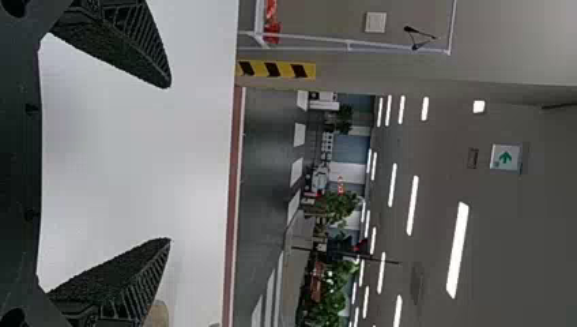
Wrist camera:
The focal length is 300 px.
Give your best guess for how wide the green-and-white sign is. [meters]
0.23
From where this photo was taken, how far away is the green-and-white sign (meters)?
2.67
